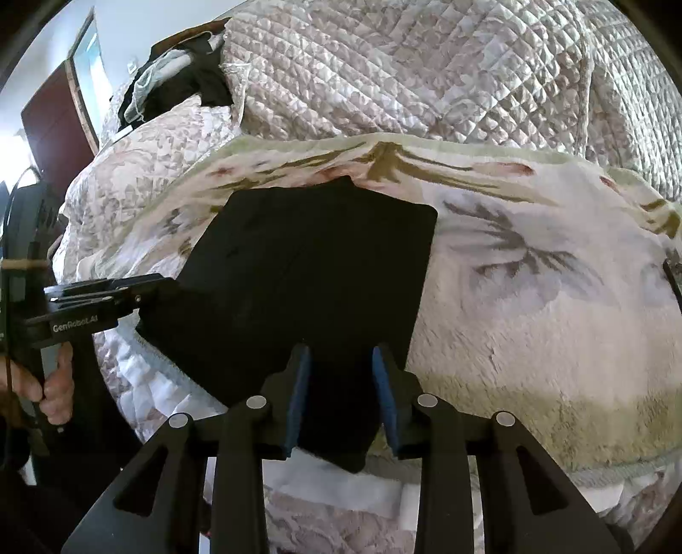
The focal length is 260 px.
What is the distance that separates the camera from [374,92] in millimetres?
414

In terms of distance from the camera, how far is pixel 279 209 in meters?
0.22

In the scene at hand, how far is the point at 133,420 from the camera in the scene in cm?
14.4

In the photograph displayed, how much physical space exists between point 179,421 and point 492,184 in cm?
35.0

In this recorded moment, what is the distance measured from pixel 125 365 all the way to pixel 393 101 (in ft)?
1.91

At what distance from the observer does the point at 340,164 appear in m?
0.33

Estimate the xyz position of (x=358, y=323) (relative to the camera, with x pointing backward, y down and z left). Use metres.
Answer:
(-0.145, 0.021, -0.011)

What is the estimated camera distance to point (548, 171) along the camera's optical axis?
0.862ft

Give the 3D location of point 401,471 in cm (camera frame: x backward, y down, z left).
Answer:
(-10.7, 9.5, -3.2)

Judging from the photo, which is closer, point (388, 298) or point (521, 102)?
point (388, 298)

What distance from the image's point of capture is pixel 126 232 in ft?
1.12

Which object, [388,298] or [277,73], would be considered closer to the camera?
[388,298]

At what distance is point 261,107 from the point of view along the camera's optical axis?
0.50m

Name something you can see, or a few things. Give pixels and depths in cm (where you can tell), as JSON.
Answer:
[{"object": "pants", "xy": [307, 272], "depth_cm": 16.8}, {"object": "brown door", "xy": [55, 123]}]

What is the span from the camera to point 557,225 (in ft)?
0.63

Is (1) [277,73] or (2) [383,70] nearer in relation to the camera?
(2) [383,70]

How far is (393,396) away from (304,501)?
0.09m

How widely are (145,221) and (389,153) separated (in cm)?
41.8
